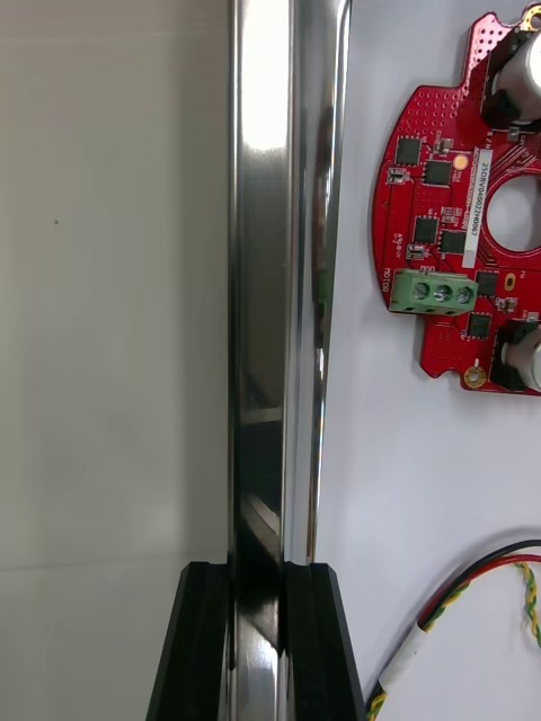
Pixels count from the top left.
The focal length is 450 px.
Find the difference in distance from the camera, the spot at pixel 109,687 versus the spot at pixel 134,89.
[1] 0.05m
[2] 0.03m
2
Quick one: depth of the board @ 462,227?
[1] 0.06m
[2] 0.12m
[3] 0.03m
2
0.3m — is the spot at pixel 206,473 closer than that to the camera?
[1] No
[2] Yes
2
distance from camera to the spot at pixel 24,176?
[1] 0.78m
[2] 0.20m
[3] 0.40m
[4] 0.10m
4
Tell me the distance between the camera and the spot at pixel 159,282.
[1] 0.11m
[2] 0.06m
1
